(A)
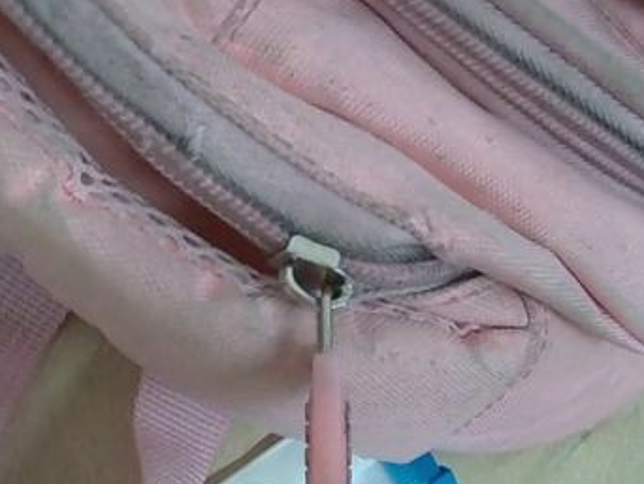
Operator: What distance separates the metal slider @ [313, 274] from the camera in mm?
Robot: 102
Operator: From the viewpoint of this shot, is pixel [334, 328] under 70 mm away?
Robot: no
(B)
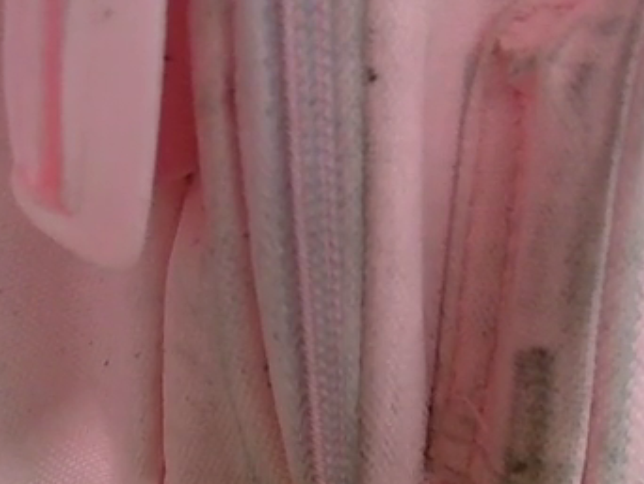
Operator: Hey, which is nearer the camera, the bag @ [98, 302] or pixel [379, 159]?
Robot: pixel [379, 159]
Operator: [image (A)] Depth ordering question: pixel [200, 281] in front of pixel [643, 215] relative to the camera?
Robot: yes
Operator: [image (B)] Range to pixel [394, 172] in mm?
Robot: 83
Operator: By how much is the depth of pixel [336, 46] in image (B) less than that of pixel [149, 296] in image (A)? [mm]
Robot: 25
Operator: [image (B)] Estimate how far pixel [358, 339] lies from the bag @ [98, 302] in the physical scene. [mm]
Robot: 46
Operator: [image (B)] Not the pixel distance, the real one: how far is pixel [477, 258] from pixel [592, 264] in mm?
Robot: 17
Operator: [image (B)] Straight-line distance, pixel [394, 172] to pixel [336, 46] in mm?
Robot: 15
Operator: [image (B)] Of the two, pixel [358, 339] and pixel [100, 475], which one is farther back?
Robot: pixel [100, 475]
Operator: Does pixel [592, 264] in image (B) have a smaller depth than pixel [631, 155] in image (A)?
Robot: yes
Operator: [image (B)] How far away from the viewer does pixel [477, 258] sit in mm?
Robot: 110
